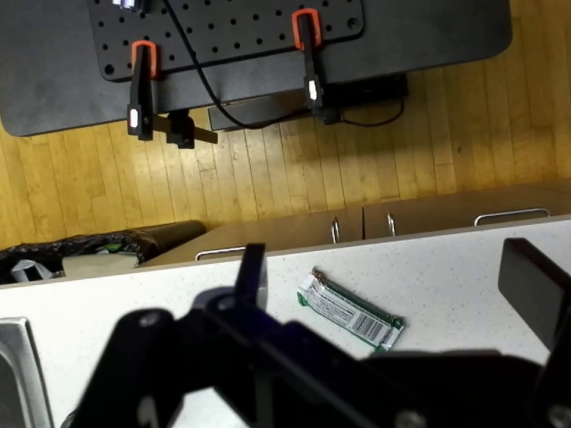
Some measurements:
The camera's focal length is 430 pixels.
(1) Which is the more faraway one, pixel (x=517, y=148) or the packet seen at (x=350, y=312)?
Solution: Pixel (x=517, y=148).
(2) Estimate the extra distance from the camera to pixel (x=212, y=223) compared with pixel (x=344, y=70).
Solution: Around 100.5 centimetres, I think.
(3) Estimate the camera's range to pixel (x=513, y=288).
Solution: Depth: 14.8 centimetres.
